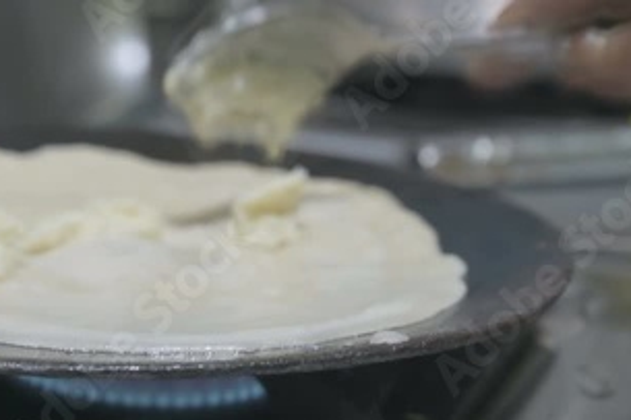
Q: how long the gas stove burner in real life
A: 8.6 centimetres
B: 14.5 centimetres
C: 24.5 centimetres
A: A
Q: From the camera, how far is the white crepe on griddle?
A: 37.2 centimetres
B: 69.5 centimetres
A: B
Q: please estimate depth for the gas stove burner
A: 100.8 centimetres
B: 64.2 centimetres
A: B
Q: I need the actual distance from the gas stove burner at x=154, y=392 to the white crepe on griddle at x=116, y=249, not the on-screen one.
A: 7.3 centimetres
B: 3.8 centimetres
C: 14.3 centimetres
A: A
